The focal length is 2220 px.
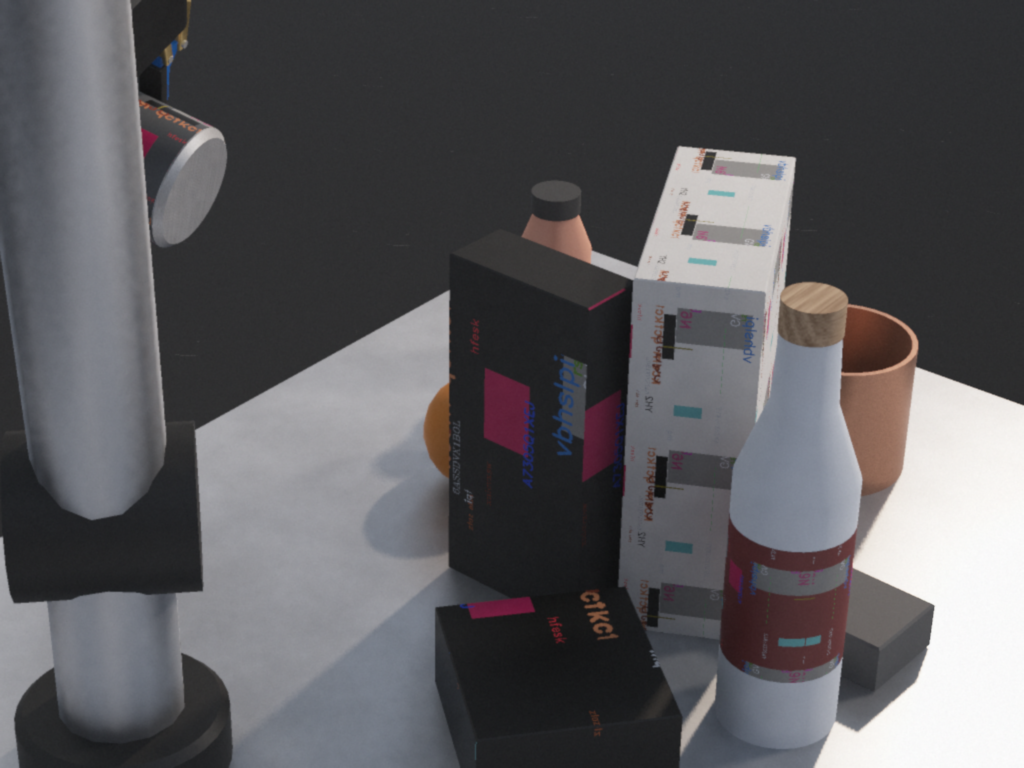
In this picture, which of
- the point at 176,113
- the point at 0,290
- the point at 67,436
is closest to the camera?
the point at 67,436

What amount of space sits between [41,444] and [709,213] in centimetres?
37.0

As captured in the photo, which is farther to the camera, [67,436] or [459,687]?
[459,687]

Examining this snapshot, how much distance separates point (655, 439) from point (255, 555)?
248mm

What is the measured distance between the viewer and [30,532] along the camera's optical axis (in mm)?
949

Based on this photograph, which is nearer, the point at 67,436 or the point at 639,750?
the point at 67,436

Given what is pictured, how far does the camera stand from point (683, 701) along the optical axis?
110.9 cm

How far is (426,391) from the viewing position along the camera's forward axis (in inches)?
54.00

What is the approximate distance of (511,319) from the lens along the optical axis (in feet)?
3.610

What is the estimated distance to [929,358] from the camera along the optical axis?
2722mm

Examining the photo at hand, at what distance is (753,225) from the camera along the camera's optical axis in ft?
3.649

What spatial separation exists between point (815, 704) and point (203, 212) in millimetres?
464

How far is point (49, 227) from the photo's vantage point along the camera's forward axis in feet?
2.782

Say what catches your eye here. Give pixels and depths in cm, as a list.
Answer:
- bottle (791,538): 101.7 cm

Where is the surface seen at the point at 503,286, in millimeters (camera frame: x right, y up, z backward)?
(-4, 48, -1095)

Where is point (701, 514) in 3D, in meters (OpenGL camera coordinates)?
(0.095, -0.066, -1.117)

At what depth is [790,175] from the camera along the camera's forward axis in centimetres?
116.6

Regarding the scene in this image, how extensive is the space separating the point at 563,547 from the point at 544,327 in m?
0.123
